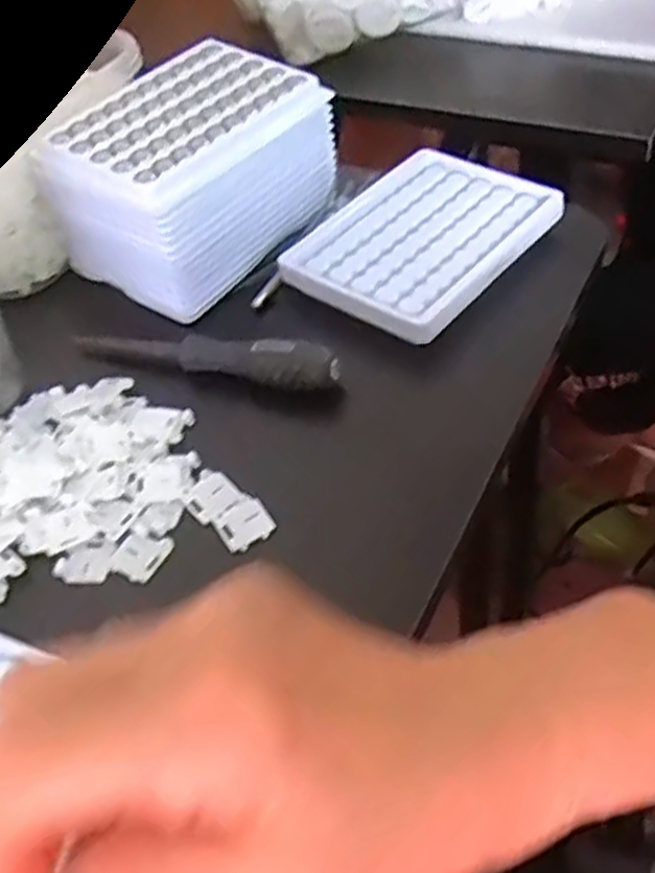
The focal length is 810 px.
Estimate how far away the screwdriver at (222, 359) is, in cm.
39.4
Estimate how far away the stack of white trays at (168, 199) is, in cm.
43.3
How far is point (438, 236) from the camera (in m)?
0.42
